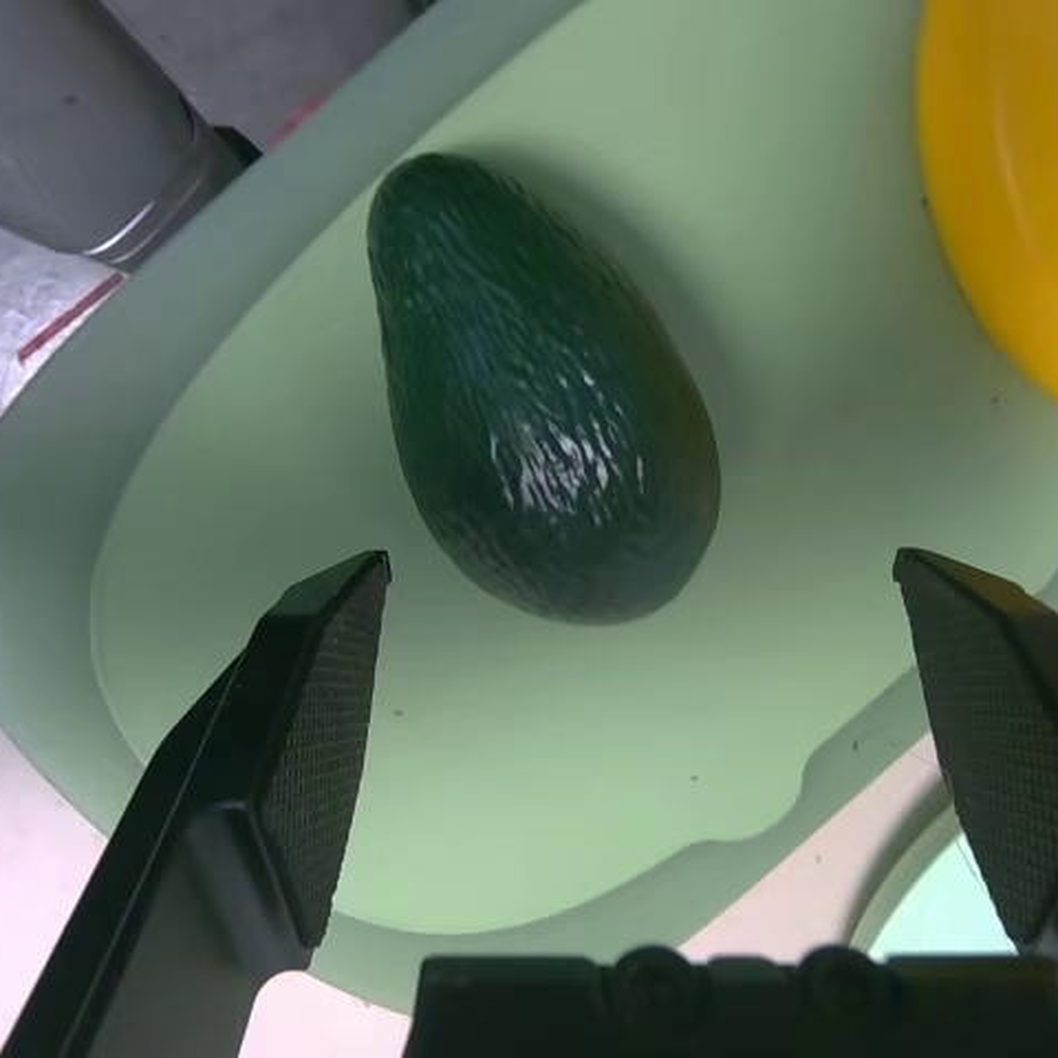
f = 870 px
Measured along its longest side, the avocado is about 9.6cm.
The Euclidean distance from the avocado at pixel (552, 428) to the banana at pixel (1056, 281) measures 12.5cm.
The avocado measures 5.5cm across.
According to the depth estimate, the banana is 19.1cm from the camera.
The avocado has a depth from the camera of 14.8cm.
